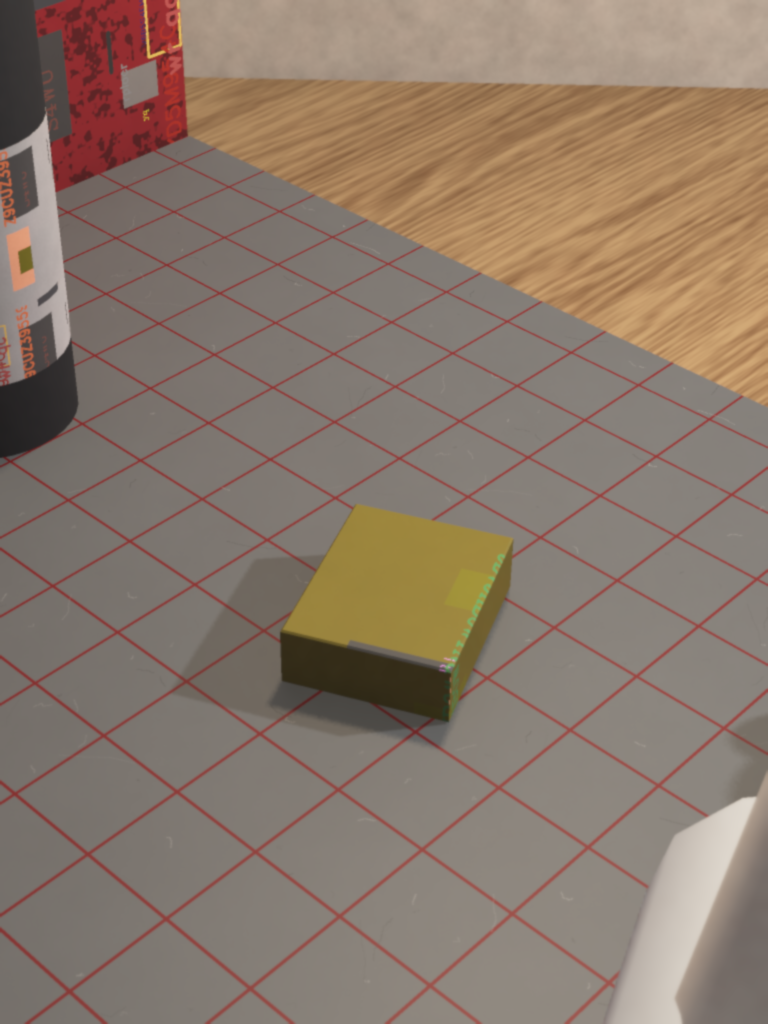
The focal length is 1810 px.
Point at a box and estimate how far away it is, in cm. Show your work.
Location: (397, 612)
Opposite edges: (307, 586), (488, 632)
Size in pixels = sqrt((488 - 307)**2 + (632 - 586)**2) = 187 px
Real size ~ 7.7 cm
Distance from the camera = focal length * real size / size in pixels = 1810 * 7.7 / 187 = 74.5 cm
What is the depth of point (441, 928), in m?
0.640
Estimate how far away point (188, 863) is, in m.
0.662
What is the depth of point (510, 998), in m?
0.616
